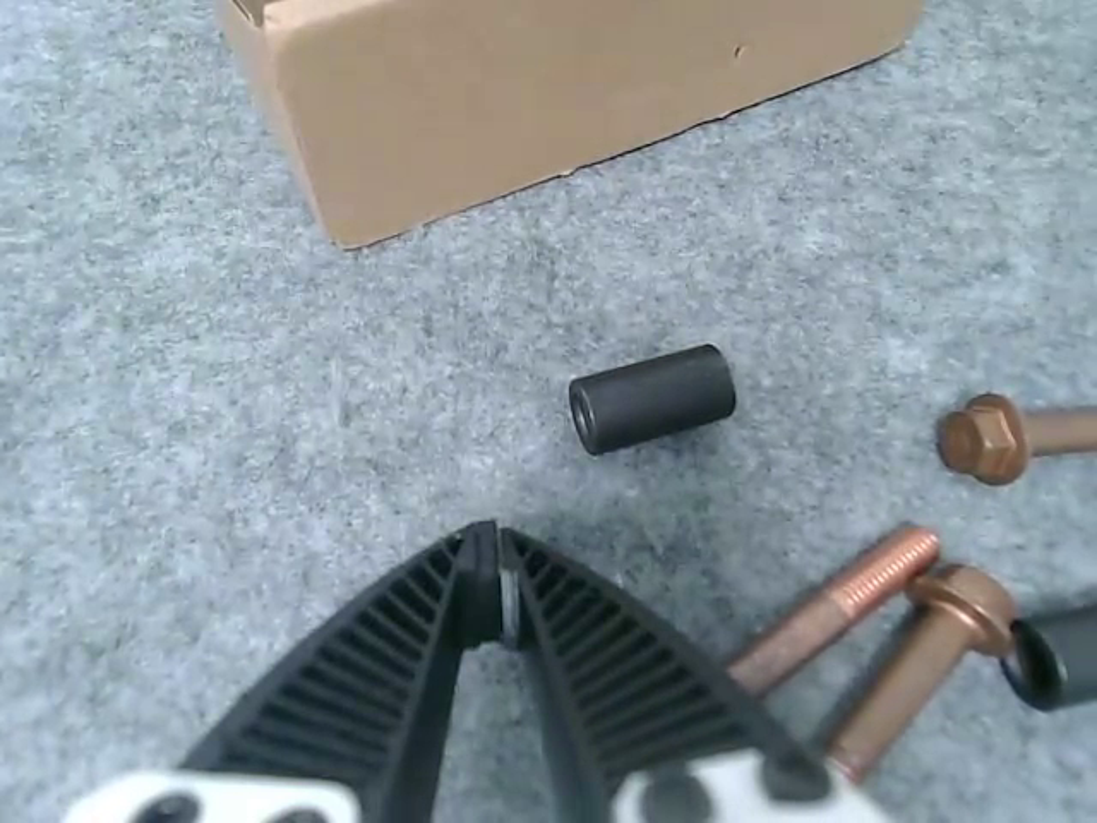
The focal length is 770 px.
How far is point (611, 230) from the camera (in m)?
0.21
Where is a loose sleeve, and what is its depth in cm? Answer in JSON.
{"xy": [650, 396], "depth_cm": 16.9}
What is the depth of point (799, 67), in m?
0.23
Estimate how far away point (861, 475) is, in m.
0.18
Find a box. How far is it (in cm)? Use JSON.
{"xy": [564, 84], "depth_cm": 18.8}
